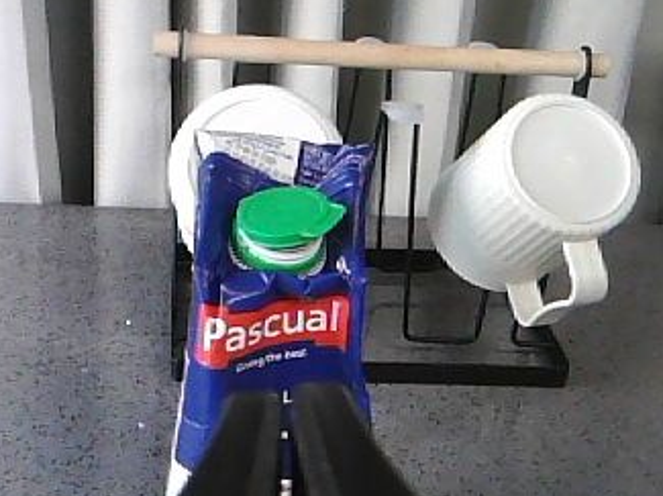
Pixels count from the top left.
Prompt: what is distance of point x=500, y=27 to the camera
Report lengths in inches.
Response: 28.4

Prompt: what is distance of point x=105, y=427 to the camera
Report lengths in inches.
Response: 20.2

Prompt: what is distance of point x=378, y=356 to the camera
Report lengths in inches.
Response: 22.9

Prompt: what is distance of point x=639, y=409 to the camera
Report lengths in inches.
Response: 22.5

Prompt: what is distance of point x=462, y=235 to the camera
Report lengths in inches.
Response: 20.9

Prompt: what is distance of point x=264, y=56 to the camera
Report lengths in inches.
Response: 20.7

